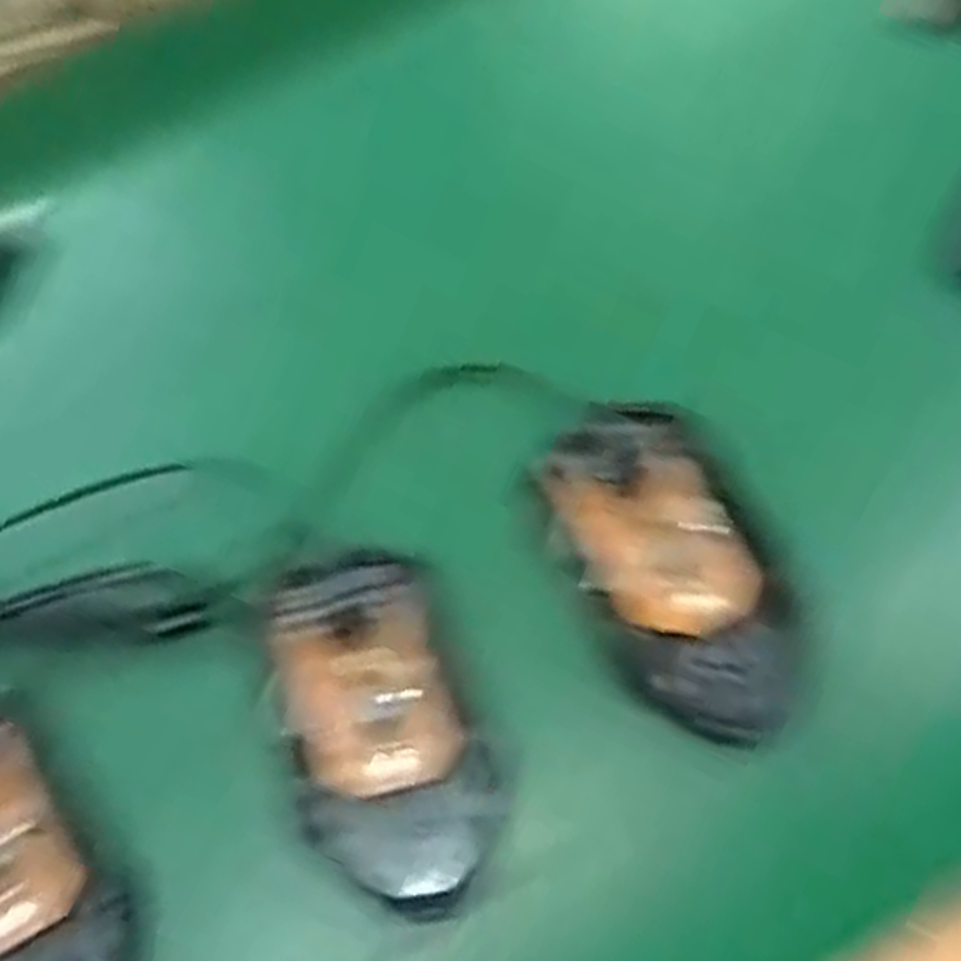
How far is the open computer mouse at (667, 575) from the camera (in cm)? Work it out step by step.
Edge pixels: (586, 409), (765, 741)
Actual size ≈ 11.9 cm
Apparent size = √((765 − 586)² + (741 − 409)²) = 377 px
Focal length ≈ 1240 px
Distance from the camera = focal length × actual size ÷ apparent size = 1240 × 11.9 ÷ 377 = 39.1 cm
